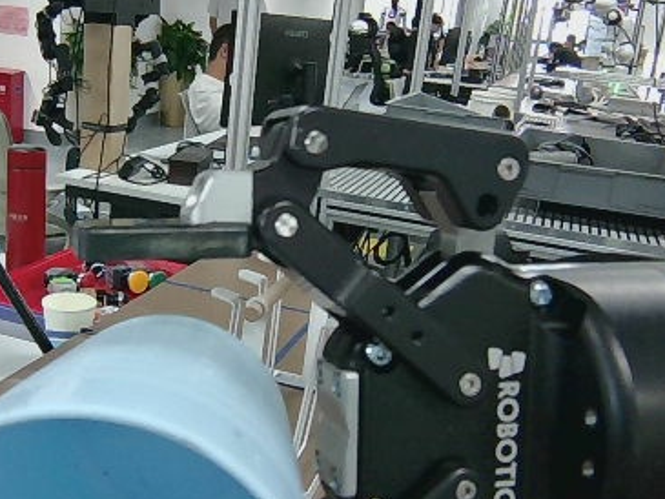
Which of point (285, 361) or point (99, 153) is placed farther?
point (99, 153)

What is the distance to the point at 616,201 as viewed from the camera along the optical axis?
6.527ft

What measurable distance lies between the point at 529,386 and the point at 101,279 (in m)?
1.222

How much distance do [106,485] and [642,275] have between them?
14.6cm

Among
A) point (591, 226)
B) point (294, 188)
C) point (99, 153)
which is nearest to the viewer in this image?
point (294, 188)

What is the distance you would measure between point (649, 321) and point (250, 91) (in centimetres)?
119.5

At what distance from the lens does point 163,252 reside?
0.584 ft

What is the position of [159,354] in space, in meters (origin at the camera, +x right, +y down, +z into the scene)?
(-0.034, 0.021, 0.165)

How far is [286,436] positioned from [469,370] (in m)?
0.051

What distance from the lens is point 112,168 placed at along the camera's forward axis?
2.244 m

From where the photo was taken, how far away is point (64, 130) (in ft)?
7.100

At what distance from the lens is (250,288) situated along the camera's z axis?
1284mm

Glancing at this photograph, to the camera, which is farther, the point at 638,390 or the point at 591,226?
the point at 591,226

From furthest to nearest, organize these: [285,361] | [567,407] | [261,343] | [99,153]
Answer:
[99,153], [285,361], [261,343], [567,407]

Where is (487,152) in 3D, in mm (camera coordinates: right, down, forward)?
(36, -23, 205)

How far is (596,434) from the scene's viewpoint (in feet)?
0.662

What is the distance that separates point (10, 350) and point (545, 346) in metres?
1.040

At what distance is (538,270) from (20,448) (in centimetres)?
13.3

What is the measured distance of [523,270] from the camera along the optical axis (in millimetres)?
221

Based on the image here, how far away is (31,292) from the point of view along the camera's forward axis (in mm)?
1309

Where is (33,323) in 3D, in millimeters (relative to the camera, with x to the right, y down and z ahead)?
(-365, 90, 1004)

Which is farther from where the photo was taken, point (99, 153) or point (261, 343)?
point (99, 153)

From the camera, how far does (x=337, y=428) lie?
20.2cm
